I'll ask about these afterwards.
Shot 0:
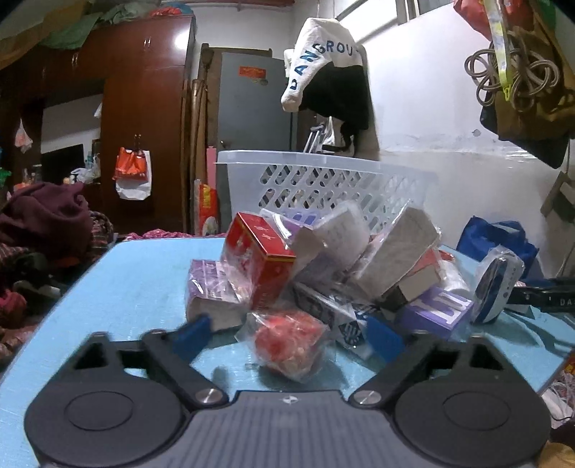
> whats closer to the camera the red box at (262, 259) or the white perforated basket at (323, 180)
the red box
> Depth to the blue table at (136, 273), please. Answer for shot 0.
about 0.268m
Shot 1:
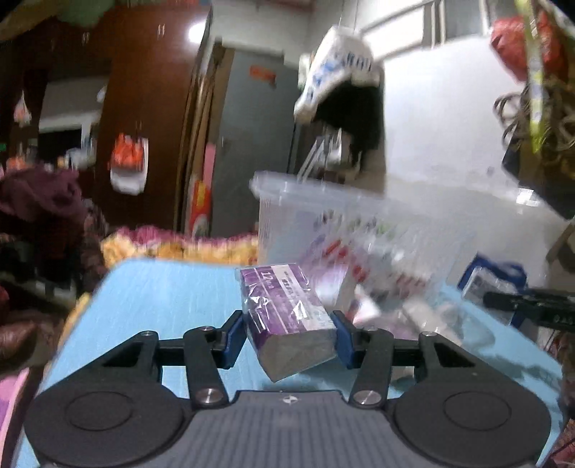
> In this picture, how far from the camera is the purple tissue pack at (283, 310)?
about 0.132m
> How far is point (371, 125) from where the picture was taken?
about 1.231m
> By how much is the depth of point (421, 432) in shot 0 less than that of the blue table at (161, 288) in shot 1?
0.230m
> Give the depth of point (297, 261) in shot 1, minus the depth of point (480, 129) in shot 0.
-0.382m
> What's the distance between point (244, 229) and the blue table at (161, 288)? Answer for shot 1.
about 2.485m
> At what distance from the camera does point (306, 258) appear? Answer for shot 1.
about 0.260m
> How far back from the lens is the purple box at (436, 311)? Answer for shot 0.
about 0.153m
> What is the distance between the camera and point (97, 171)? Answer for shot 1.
about 1.807m
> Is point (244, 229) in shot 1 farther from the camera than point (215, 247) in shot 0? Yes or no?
yes
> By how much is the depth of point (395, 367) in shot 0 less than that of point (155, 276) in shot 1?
0.224m
